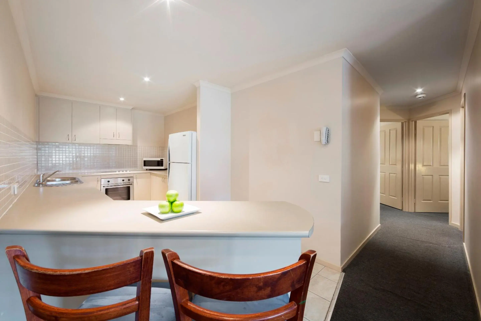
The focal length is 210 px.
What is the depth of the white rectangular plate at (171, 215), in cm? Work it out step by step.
Edge pixels: (145, 211), (199, 208)
True size ≈ 31.4 cm
Apparent size = √((199 − 145)² + (211 − 208)²) = 54 px
Depth = focal length × true size / apparent size = 210 × 31.4 / 54 = 122.1 cm
